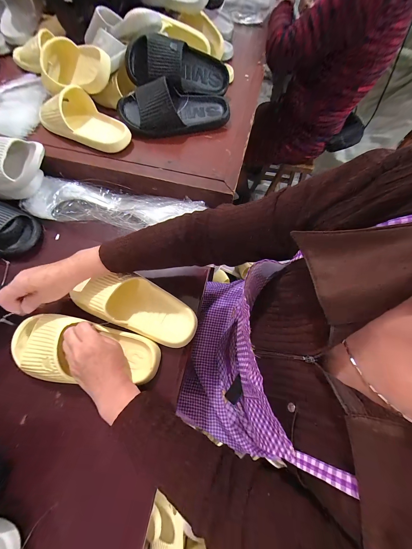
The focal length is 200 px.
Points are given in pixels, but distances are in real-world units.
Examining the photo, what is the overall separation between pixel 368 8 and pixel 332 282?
757 mm

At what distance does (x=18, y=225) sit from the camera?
0.45m

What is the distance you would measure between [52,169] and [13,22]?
0.63 metres

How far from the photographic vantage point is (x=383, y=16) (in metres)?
0.59

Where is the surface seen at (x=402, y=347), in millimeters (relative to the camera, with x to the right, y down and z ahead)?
(135, 50, 139)

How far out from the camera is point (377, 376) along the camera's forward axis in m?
0.15

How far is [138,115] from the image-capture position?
479 millimetres

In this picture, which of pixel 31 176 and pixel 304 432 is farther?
pixel 31 176

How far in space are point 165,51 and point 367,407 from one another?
2.515 ft

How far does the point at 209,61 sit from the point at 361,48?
0.55 metres

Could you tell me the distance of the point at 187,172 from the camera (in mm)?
465

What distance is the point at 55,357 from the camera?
309 millimetres

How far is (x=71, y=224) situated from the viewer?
458 millimetres

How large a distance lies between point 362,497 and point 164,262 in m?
0.33

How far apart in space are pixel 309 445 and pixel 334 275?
166 mm

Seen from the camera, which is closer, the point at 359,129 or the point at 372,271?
the point at 372,271

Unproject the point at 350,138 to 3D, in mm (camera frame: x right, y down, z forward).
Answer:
(673, -634, 946)

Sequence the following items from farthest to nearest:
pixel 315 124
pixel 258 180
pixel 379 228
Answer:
1. pixel 258 180
2. pixel 315 124
3. pixel 379 228

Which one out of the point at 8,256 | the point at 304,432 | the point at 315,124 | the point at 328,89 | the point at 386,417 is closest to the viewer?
the point at 386,417

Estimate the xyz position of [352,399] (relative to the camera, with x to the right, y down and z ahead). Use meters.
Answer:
(0.112, 0.096, 0.155)

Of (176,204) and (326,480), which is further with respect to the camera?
(176,204)

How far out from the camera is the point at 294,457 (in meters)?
0.19

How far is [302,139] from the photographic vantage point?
95.9 cm
